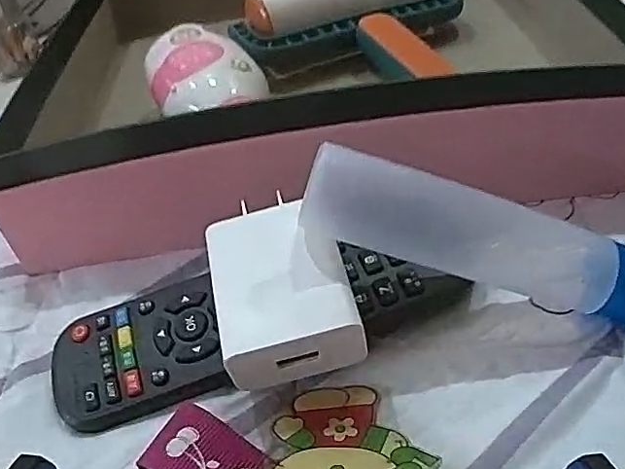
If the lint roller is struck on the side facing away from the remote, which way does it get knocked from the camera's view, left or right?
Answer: left
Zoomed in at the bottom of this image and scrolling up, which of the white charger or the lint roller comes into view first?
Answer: the white charger
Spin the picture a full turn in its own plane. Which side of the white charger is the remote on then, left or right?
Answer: left
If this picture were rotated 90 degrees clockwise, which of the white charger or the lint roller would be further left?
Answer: the white charger
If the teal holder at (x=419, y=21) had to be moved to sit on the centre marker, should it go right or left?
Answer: left
